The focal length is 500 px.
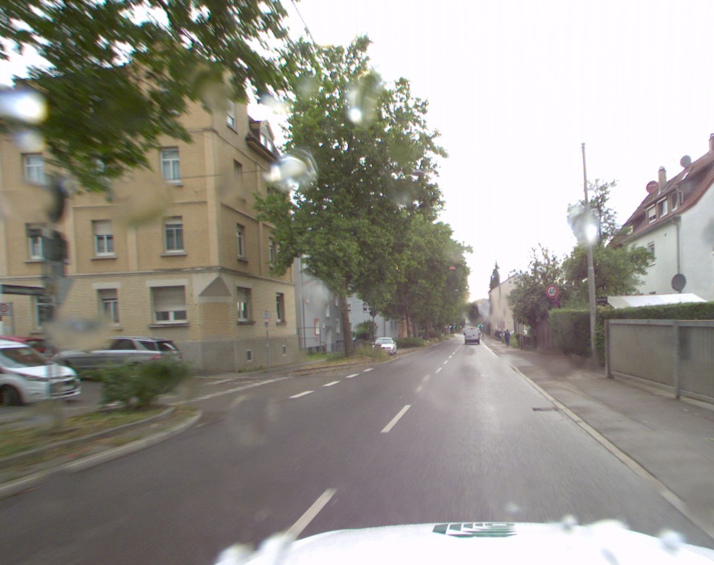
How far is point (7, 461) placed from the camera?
648 centimetres

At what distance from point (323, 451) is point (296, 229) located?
16.7 m

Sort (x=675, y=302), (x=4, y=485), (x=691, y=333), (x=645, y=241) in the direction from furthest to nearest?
(x=645, y=241) → (x=675, y=302) → (x=691, y=333) → (x=4, y=485)

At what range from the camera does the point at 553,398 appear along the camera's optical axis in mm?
10693

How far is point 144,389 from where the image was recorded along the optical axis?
38.0 feet

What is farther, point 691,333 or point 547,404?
point 547,404

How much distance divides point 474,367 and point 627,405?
12993 millimetres

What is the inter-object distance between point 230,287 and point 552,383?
17611 mm

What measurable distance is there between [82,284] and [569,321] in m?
22.6

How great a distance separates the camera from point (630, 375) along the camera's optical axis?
39.6 ft

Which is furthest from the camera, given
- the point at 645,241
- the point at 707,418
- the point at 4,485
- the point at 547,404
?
the point at 645,241

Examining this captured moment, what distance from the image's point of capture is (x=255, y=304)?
95.8 feet

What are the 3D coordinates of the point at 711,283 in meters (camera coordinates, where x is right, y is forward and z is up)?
(17.65, 22.01, 0.10)

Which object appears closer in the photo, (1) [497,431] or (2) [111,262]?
(1) [497,431]

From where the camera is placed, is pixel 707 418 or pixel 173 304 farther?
pixel 173 304

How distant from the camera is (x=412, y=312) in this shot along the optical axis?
175ft

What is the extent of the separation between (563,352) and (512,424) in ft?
47.7

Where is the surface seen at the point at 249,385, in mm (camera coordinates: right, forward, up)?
(-3661, 18854, -3691)

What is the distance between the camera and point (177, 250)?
26.4 meters

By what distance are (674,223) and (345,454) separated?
24351mm

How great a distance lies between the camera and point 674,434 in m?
6.04

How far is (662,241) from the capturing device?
2508cm

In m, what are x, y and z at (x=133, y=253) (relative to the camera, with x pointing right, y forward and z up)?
(-10.05, 26.60, 1.16)
